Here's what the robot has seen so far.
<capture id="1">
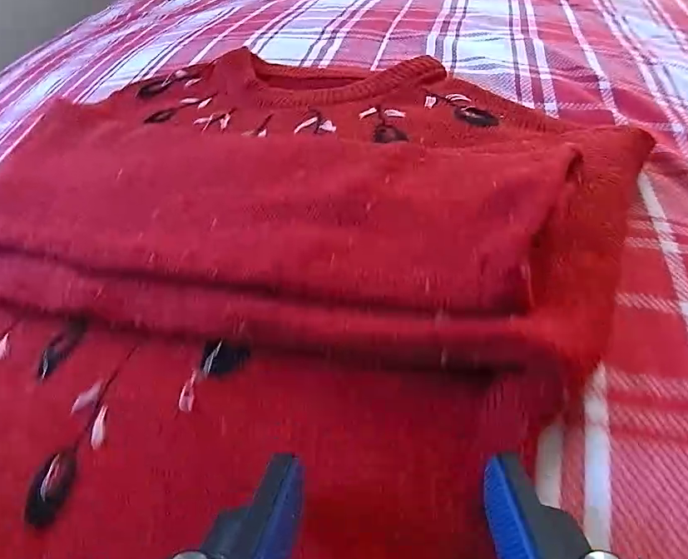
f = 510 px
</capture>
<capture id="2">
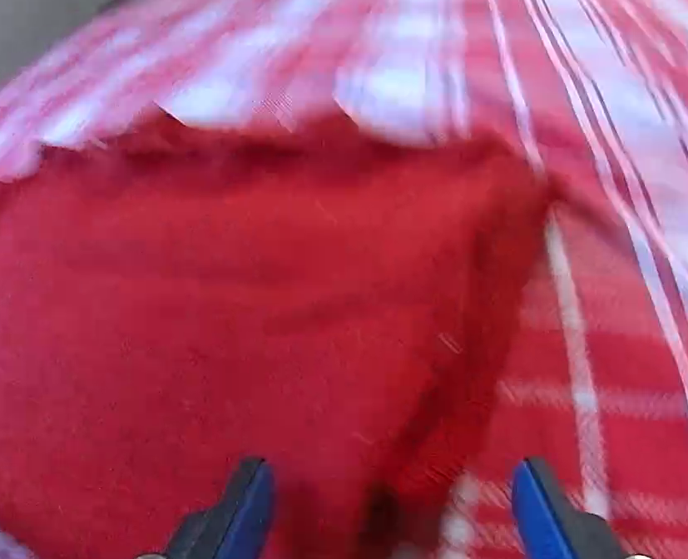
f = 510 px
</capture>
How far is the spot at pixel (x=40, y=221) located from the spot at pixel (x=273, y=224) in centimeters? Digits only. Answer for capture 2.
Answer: 18.3
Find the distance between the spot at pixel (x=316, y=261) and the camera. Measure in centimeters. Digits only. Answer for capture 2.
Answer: 20.3
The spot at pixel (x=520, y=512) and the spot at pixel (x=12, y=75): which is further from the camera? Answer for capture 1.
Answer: spot at pixel (x=12, y=75)
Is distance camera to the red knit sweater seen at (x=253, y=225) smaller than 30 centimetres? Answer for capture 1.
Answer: yes
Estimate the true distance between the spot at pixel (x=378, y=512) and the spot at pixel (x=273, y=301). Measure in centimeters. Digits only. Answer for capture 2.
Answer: 8.9
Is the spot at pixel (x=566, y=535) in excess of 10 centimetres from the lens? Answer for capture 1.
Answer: no
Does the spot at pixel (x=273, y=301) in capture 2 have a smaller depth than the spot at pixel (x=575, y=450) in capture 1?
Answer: no
